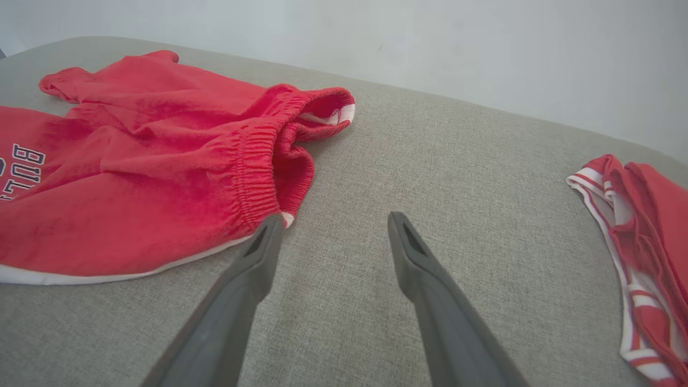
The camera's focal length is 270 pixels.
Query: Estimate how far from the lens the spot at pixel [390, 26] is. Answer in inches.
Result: 17.4
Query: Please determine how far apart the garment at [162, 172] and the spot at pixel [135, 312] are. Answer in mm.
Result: 85
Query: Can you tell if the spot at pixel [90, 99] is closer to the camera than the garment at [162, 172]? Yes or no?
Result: no
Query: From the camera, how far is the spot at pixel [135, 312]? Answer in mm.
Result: 140
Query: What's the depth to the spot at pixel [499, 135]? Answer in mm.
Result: 278
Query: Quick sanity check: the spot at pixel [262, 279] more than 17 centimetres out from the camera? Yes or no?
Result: no
